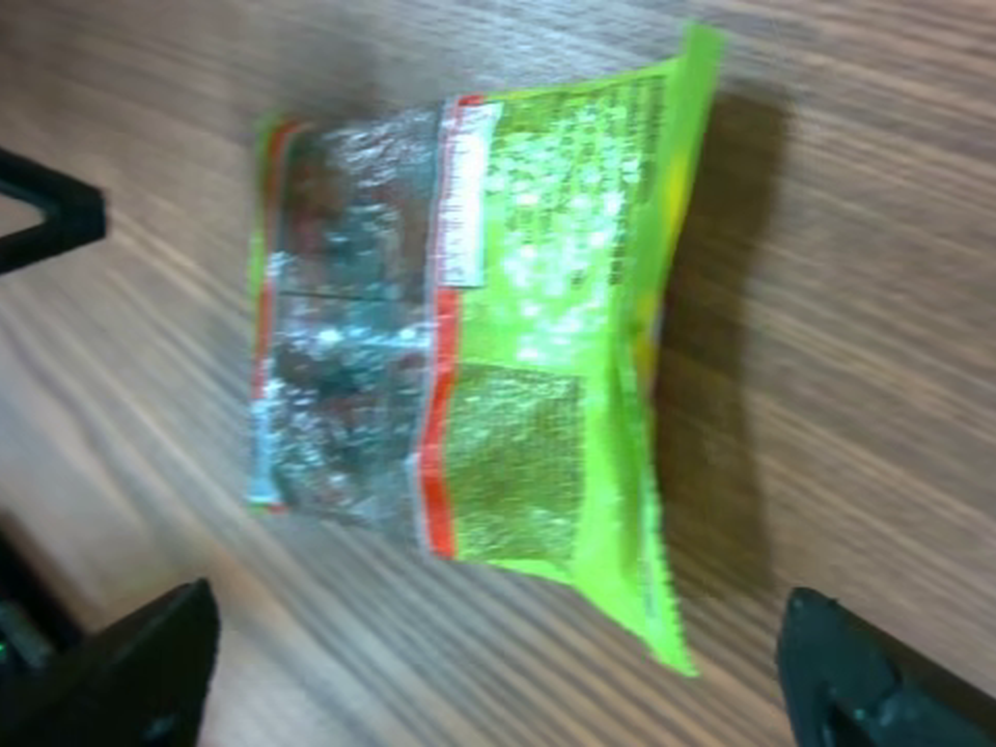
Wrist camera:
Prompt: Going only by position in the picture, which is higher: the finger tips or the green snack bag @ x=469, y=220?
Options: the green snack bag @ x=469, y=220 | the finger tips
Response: the green snack bag @ x=469, y=220

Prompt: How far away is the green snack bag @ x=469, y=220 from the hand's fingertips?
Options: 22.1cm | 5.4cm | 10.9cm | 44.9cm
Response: 10.9cm

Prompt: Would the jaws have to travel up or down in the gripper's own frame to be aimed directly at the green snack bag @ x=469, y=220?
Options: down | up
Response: up

